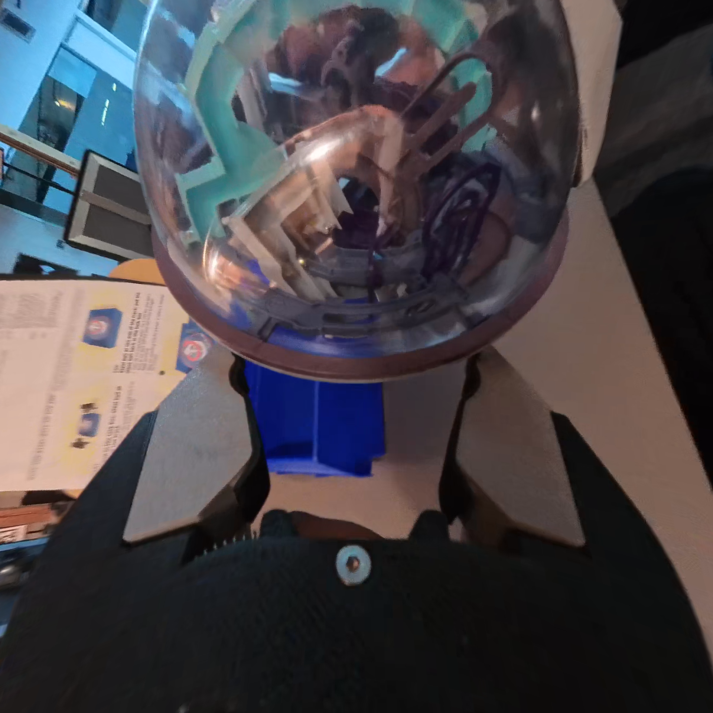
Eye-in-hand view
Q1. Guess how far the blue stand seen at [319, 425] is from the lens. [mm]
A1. About 241 millimetres from the camera.

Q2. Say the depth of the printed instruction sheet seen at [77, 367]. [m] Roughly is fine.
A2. About 0.40 metres.

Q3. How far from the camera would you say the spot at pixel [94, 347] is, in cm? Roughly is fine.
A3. 41 centimetres, roughly.

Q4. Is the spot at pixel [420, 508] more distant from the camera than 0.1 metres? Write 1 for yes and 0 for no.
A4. 1

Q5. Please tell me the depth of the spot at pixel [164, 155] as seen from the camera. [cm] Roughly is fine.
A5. I'd say 8 centimetres.

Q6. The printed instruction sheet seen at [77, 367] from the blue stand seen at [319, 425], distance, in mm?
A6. Looks like 381 millimetres.

